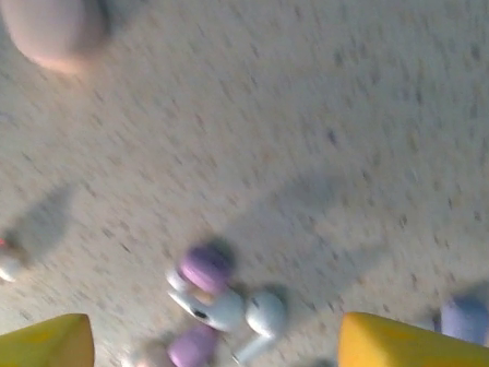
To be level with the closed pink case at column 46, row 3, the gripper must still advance 13.3 cm.
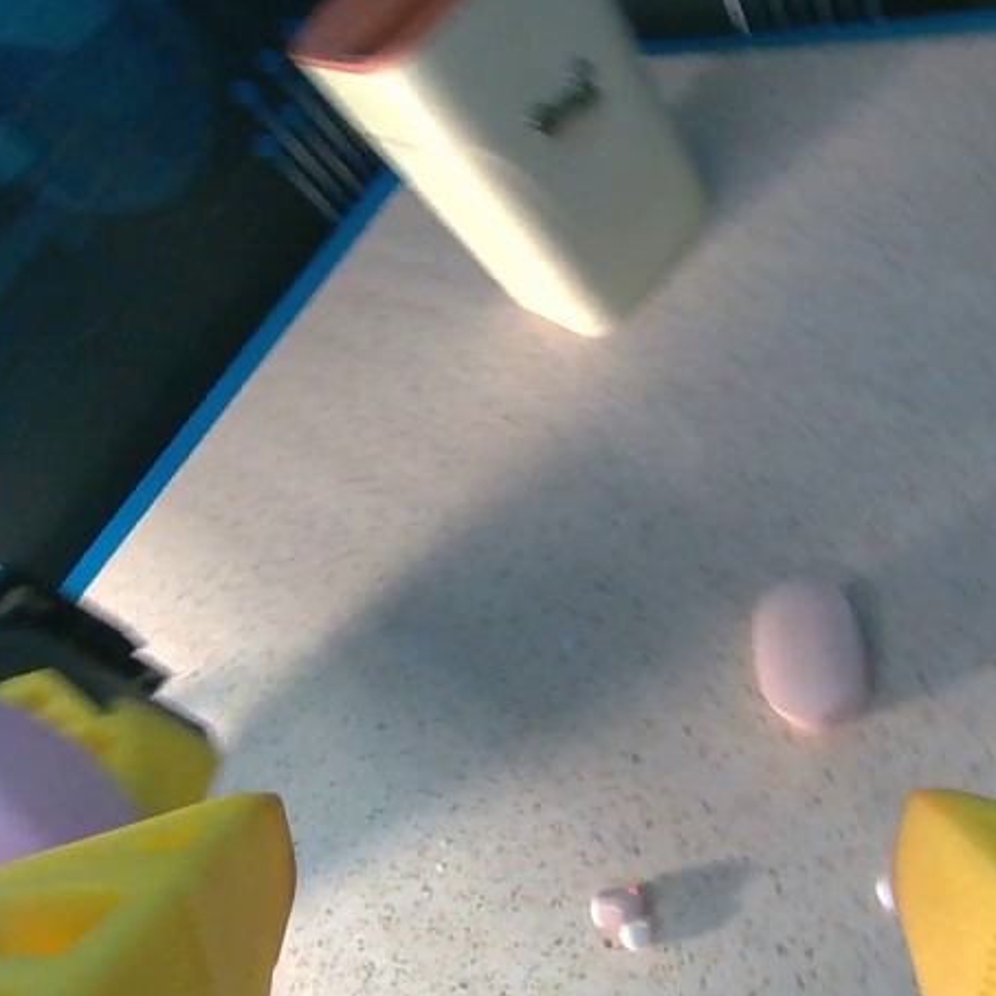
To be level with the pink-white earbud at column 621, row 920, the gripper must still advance 16.0 cm.
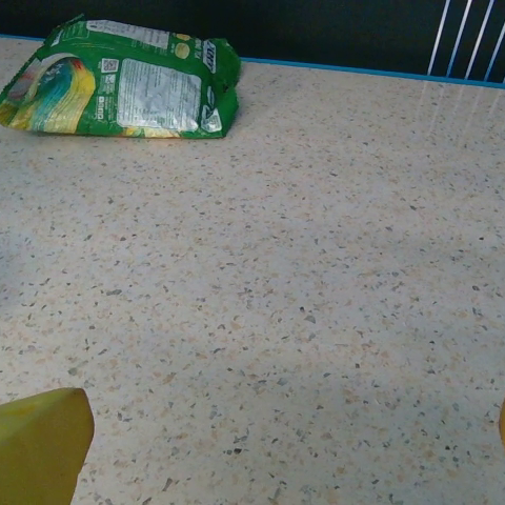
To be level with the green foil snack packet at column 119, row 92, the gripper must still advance 24.8 cm.
